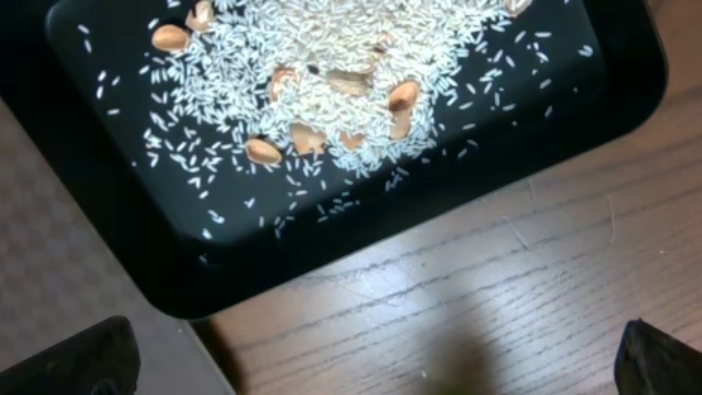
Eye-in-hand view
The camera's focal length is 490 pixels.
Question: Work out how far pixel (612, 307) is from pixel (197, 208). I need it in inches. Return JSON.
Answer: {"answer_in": 9.7}

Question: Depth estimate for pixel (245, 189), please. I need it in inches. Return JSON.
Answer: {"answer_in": 10.8}

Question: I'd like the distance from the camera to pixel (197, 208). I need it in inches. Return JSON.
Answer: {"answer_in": 11.1}

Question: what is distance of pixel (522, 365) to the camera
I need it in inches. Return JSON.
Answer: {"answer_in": 11.7}

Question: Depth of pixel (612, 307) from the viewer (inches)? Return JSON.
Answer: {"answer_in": 10.8}

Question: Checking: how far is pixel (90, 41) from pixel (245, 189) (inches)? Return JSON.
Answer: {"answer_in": 4.4}

